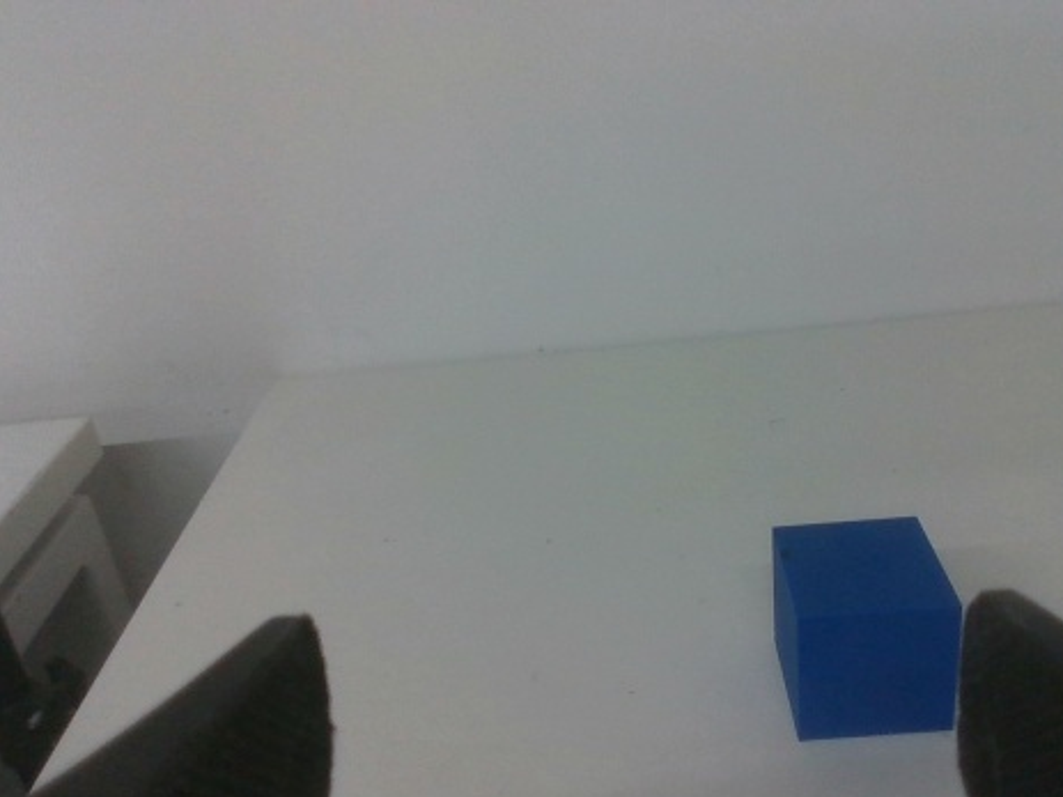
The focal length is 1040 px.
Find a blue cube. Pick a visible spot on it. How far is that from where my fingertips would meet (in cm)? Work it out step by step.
Where the fingertips would meet: pixel (653, 685), depth ≈ 11.9 cm
Blue cube: pixel (866, 607), depth ≈ 32.7 cm
Forward = object depth - fingertip depth = 32.7 - 11.9 = 20.8 cm
Right of the fingertips ≈ 7.4 cm
Down from the fingertips ≈ 3.0 cm
Straight-line distance = √(forward² + right² + down²) = √(20.8² + 7.4² + 3.0²) = 22.3 cm
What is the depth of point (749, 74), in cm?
58.1
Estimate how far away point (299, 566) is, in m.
0.473
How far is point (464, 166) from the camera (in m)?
0.601
